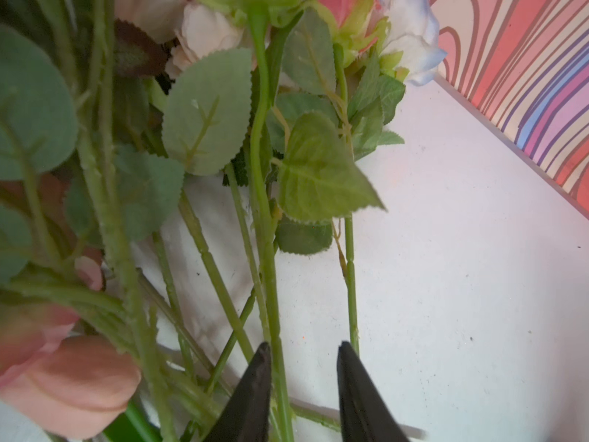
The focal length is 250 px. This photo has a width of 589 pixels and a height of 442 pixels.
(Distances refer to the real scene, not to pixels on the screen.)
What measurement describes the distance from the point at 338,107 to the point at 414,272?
0.515 feet

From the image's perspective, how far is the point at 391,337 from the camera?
204mm

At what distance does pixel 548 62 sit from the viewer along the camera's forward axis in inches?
9.51

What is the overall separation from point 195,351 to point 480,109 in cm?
39.7

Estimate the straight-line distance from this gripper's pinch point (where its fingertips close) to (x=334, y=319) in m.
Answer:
0.099

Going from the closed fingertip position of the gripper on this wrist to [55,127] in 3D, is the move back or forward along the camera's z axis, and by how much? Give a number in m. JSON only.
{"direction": "back", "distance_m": 0.027}

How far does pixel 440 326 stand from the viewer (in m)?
0.224

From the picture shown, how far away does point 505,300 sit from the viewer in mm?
259

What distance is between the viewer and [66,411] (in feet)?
0.335

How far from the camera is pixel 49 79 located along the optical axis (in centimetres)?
6.6

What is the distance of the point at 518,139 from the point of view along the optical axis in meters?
0.322

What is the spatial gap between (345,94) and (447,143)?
0.171m

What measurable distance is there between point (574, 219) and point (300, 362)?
424 millimetres

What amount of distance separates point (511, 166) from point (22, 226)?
0.411 m

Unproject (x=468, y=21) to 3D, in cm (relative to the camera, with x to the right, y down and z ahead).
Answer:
(17.6, -18.8, 23.9)

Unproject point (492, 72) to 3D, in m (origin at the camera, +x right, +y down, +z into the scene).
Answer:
(0.225, -0.157, 0.269)

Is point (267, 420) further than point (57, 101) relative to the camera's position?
Yes

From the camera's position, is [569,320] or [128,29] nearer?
[128,29]

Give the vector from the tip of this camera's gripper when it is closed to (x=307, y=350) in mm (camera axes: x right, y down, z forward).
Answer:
(6, 38, 83)

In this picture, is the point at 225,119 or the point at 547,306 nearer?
the point at 225,119

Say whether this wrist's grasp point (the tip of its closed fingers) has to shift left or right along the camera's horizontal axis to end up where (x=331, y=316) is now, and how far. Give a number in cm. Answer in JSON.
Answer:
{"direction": "right", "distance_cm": 2.5}

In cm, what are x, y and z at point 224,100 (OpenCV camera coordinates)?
(-2.8, -4.6, 10.1)

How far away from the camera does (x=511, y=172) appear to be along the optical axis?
0.950 feet

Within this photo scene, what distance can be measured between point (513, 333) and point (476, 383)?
0.074m

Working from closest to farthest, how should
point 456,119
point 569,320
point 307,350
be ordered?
point 307,350 → point 456,119 → point 569,320

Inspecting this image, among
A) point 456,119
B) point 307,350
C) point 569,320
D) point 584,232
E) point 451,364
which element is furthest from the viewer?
point 584,232

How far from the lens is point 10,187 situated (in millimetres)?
75
